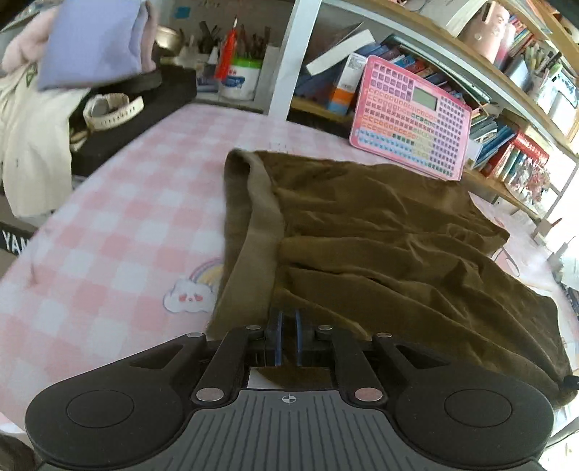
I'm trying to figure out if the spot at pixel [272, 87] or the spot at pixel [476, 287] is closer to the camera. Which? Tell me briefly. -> The spot at pixel [476, 287] is closer.
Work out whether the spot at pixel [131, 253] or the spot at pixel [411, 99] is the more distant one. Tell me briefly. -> The spot at pixel [411, 99], by depth.
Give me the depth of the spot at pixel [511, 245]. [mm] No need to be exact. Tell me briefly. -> Depth: 447 millimeters.
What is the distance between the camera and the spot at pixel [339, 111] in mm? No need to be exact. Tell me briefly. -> 523 millimeters.
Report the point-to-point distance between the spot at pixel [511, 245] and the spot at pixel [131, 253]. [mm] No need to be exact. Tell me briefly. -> roughly 668 millimeters
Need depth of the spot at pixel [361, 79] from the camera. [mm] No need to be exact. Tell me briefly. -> Around 469 millimeters.
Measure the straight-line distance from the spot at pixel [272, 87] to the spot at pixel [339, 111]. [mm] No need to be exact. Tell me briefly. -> Looks like 152 millimeters.
